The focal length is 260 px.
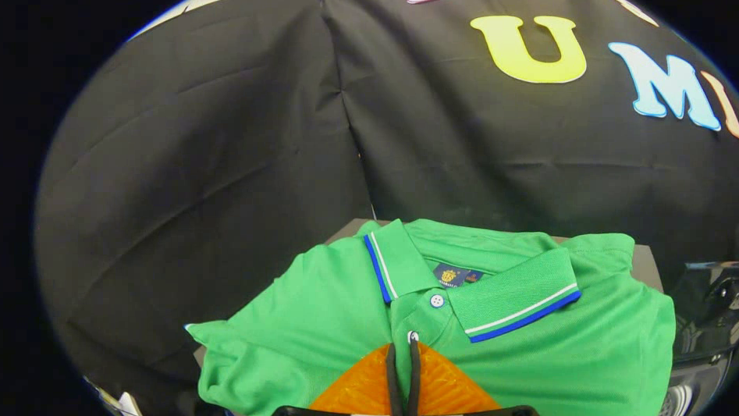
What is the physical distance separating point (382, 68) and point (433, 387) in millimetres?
883

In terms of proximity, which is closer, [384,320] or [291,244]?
[384,320]

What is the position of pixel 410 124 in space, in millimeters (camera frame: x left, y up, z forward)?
(-119, 306, 763)

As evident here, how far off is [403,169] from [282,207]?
404 mm

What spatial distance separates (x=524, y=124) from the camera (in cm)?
59.4

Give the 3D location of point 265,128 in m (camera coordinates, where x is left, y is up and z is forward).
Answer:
(0.300, 0.267, 0.659)

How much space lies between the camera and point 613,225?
1.614 ft

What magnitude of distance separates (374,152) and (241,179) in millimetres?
429

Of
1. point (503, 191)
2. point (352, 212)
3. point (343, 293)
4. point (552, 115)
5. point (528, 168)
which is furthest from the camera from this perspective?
point (352, 212)

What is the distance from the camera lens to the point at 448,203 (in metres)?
0.821

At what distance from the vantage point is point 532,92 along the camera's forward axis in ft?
1.779

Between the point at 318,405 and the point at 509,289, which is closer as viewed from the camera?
the point at 318,405

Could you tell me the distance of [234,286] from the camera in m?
0.630

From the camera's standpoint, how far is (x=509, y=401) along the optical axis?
0.080 m

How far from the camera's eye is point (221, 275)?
0.606 m

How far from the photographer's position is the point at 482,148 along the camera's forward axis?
69.6 centimetres

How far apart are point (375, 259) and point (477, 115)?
0.650 meters
